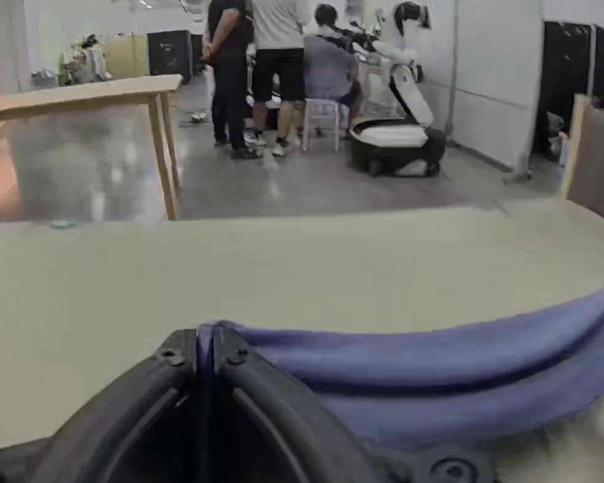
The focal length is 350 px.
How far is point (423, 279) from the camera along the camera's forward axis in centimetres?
73.7

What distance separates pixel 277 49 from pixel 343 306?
2.36 m

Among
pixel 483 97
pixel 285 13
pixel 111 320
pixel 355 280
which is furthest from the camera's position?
pixel 483 97

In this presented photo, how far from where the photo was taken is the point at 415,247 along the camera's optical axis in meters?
0.85

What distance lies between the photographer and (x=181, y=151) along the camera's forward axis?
2963 mm

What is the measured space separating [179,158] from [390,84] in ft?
6.04

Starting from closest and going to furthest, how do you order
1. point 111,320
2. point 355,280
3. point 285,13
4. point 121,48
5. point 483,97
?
point 111,320
point 355,280
point 285,13
point 483,97
point 121,48

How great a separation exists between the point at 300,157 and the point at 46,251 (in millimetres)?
2404

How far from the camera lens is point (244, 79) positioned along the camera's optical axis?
253.1 cm

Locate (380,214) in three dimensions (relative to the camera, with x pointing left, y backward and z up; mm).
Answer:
(-227, -996, 71)

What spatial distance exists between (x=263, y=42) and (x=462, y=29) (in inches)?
76.19

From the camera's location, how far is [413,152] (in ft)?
7.90

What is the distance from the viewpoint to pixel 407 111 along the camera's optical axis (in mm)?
2489

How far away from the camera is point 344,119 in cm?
322.0

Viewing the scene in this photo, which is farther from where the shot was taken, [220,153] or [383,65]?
[220,153]

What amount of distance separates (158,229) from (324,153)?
7.680 feet

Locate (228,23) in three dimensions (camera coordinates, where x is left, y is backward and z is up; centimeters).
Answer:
(46.9, -217.3, 159.4)

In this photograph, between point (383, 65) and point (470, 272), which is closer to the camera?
point (470, 272)

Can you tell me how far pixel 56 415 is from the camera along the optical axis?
14.47 inches

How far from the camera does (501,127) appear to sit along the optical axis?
2.65 meters

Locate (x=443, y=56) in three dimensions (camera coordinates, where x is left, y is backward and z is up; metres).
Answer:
(-1.541, -3.079, 1.744)

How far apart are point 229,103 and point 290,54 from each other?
632mm

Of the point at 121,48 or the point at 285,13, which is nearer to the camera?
the point at 285,13
